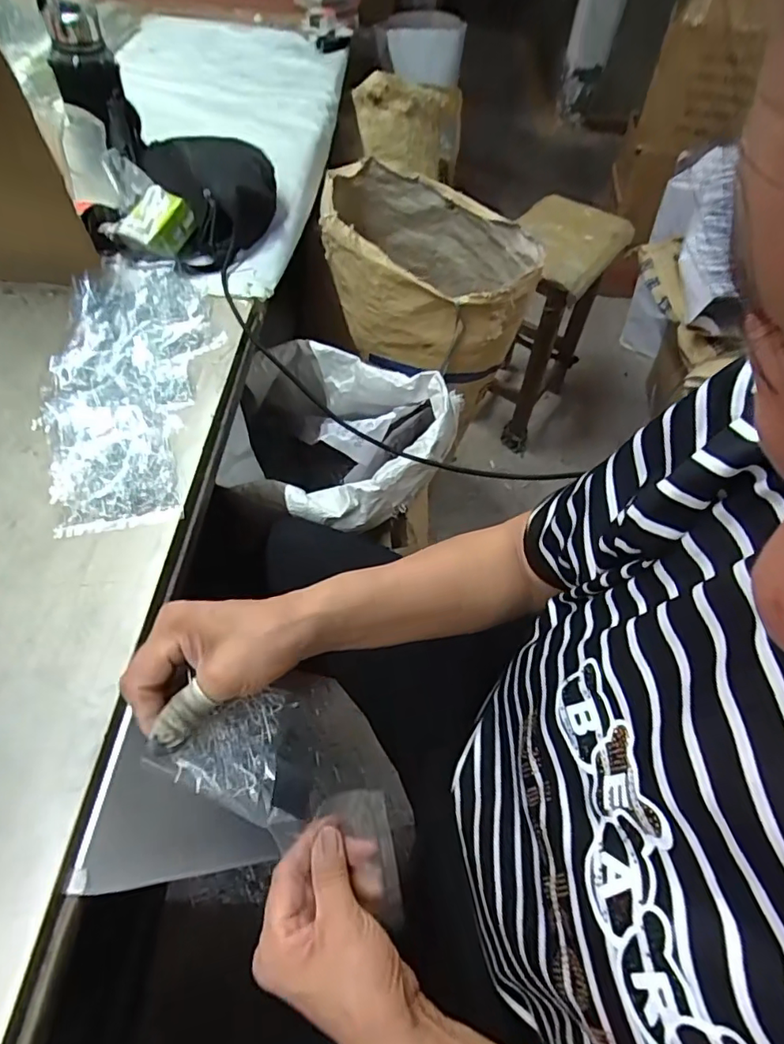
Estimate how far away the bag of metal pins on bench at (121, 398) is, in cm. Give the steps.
Opposite edges: (163, 263), (85, 534)
True span ~ 26.8 cm
Span in pixels = sqrt((163 - 85)**2 + (534 - 263)**2) = 282 px
Focal length ~ 540 px
Distance = focal length * true span / span in pixels = 540 * 26.8 / 282 = 51.3 cm
